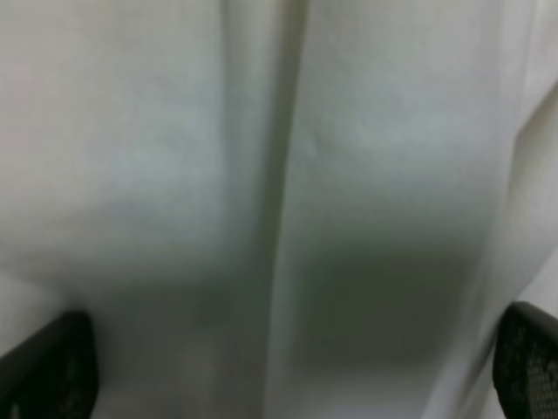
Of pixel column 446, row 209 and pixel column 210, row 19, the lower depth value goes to pixel column 210, row 19.
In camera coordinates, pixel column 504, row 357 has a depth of 4.6 inches.
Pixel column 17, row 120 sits 3.7 inches from the camera.
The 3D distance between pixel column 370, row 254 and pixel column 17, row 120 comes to 2.8 inches.
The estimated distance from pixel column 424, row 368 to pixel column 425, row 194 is 1.8 inches.
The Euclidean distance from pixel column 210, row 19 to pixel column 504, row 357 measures 3.7 inches.
